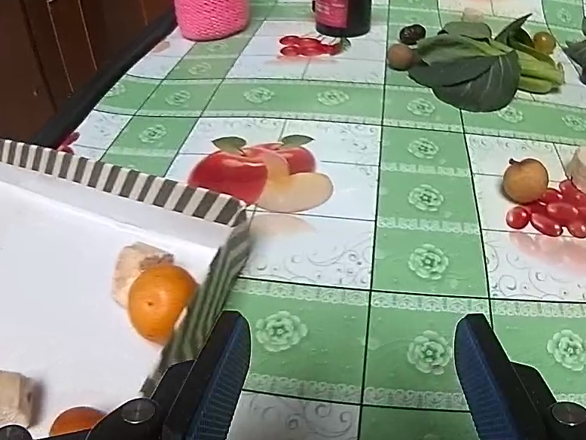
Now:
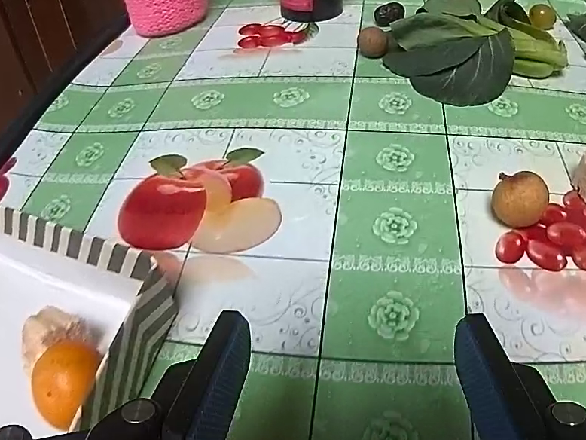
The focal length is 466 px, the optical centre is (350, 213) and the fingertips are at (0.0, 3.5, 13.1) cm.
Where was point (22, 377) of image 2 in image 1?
[111, 301]
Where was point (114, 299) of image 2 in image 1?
[198, 242]
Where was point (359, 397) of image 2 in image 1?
[404, 319]
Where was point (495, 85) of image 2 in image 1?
[503, 96]
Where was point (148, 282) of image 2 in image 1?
[239, 220]
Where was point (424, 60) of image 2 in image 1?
[444, 73]
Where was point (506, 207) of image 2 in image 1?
[515, 184]
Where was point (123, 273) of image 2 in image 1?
[209, 218]
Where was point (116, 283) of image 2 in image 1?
[201, 228]
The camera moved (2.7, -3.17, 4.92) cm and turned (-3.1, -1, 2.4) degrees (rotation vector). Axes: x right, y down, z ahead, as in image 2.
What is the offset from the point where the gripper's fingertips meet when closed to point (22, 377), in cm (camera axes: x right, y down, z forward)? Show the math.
Same point in image 1: (111, 301)
Lens distortion: too large to triangulate
Depth by eye: about 15.4 cm
Right of the camera: about -14.1 cm
Down from the camera: about 7.0 cm
From the fingertips = (right, down, depth) - fingertips = (-14.1, 7.0, 15.4) - (0.0, 3.5, 13.1) = (-14.1, 3.5, 2.3) cm
If I closed now, would that point be between the fingertips? no
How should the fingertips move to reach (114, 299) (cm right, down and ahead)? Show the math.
Same point in image 1: (198, 242)
Lens distortion: too large to triangulate
Depth by eye: about 18.1 cm
Right of the camera: about -10.2 cm
Down from the camera: about 3.7 cm
From the fingertips = (right, down, depth) - fingertips = (-10.2, 3.7, 18.1) - (0.0, 3.5, 13.1) = (-10.2, 0.2, 5.0) cm
If I closed now, would that point be between the fingertips? no
